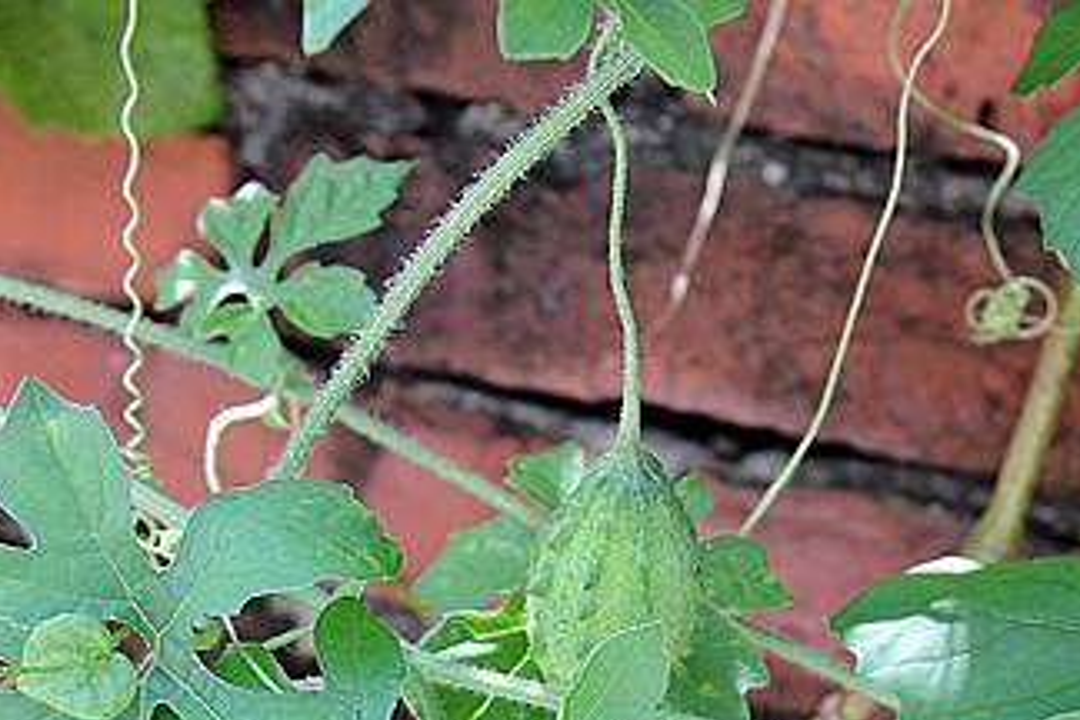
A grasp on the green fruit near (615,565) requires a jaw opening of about 0.030 m.
